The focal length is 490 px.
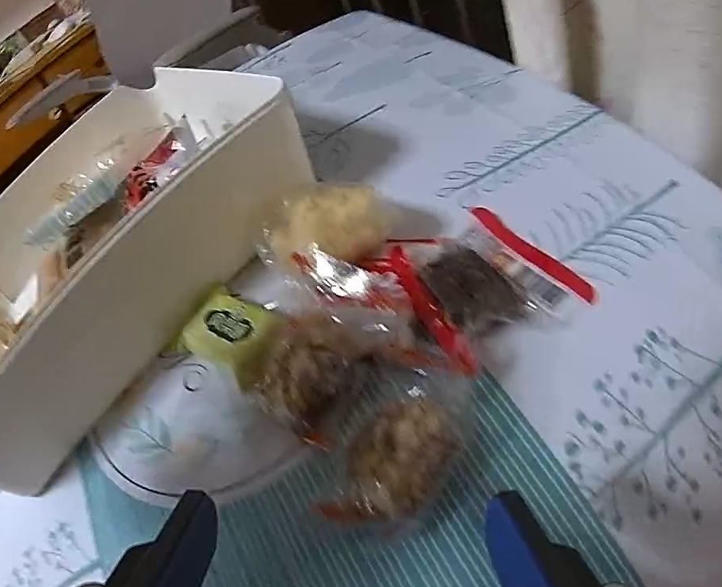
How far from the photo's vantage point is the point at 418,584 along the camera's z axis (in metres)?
0.173

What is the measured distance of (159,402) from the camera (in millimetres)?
268

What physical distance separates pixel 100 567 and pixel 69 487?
0.204 ft

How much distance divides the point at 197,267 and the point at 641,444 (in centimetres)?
25.3

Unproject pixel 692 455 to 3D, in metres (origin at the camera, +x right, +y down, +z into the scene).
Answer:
(0.147, 0.065, 0.170)

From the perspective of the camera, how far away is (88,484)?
0.246 metres

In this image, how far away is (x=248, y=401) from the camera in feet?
0.821

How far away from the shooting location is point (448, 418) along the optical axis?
0.626ft

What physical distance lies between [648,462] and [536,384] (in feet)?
0.210

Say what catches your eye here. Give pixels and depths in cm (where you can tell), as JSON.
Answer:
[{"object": "bin", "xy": [93, 339], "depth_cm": 24.2}, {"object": "curtain", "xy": [708, 19]}, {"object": "green packet", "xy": [229, 323], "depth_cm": 26.5}]

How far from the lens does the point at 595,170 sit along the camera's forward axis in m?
0.285

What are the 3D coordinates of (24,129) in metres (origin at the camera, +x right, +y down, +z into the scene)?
(-0.845, -0.458, 0.986)

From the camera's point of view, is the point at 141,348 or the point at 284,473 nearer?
the point at 284,473

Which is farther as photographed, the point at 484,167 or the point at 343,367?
the point at 484,167

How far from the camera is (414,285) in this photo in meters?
0.237

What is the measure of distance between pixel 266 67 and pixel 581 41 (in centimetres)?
33.9

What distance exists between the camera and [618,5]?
0.299 m

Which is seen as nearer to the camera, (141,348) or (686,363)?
(686,363)
